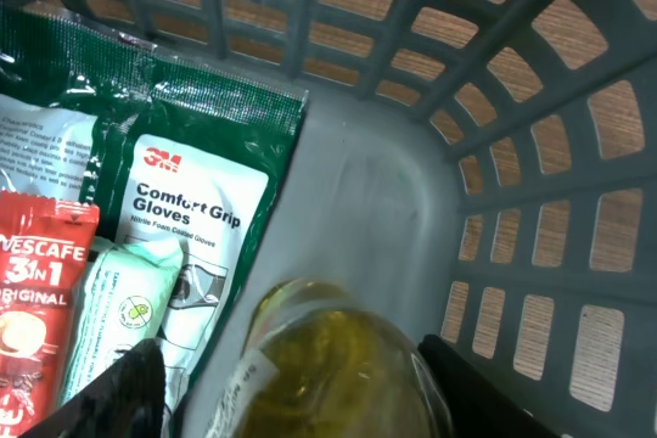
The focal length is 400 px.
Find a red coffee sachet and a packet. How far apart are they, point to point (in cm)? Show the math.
Red coffee sachet: pixel (44, 225), depth ≈ 14.9 cm
Packet: pixel (133, 271), depth ≈ 16.2 cm
Difference across the image ≈ 3.4 cm
Depth difference = 16.2 - 14.9 = 1.3 cm
Straight-line distance = √(difference across the image² + depth difference²) = √(3.4² + 1.3²) = 3.6 cm
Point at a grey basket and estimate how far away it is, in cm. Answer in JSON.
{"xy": [503, 224], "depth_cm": 15.4}
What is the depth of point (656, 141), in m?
0.10
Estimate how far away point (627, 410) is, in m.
0.10
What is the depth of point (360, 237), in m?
0.20
